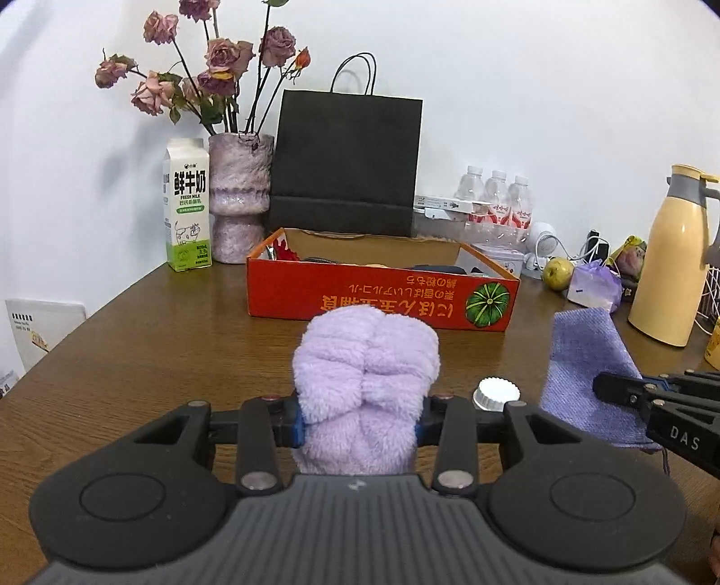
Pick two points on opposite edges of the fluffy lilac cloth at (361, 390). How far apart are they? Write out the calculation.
Physical size ~ 4.6 cm
Opposite edges: (296, 390), (428, 390)
Apparent size = 428 - 296 = 132 px
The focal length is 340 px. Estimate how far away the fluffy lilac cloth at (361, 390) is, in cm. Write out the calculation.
Depth = focal length * physical size / apparent size = 340 * 4.6 / 132 = 11.8 cm
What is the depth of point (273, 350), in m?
0.319
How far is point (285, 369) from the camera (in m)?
0.289
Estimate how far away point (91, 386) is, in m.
0.216
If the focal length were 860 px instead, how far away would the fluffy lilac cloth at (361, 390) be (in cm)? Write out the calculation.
Depth = focal length * physical size / apparent size = 860 * 4.6 / 132 = 30.0 cm
